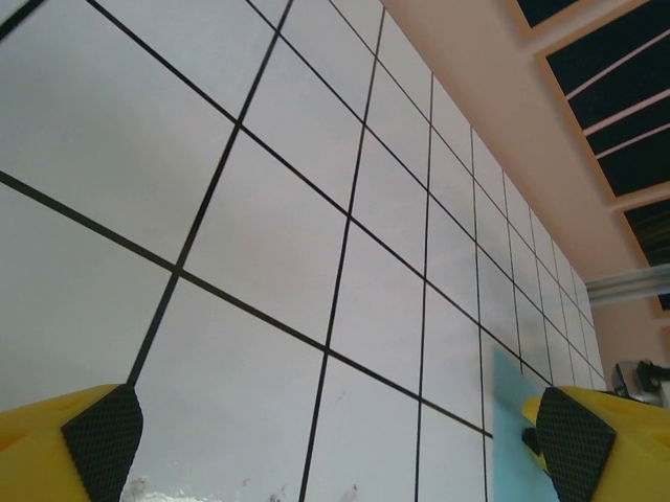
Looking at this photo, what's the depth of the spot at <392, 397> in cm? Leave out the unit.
27
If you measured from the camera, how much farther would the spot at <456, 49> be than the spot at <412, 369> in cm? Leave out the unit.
20
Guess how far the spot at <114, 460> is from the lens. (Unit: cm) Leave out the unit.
9
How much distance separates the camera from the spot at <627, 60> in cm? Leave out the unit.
48
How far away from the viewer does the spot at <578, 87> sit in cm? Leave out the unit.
52
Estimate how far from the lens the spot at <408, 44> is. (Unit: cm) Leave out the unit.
48
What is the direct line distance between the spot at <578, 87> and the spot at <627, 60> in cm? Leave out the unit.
5
